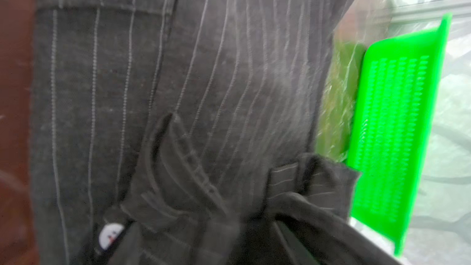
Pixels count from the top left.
| Wrist camera up/down from the gripper's centerline toward the pinstripe cloth at (x=188, y=23) | Up. |
| horizontal and vertical gripper correction for the green basket at (x=402, y=61) | Right 31.6 centimetres, then up 1.3 centimetres. |
| side shift to align with the pinstripe cloth at (x=188, y=23) | Left 0.6 centimetres. |
| the green basket at (x=402, y=61) forward separation from fingertips along the approach axis | 26.3 centimetres. |
| fingertips to the pinstripe cloth at (x=188, y=23) along approach axis | 3.3 centimetres. |
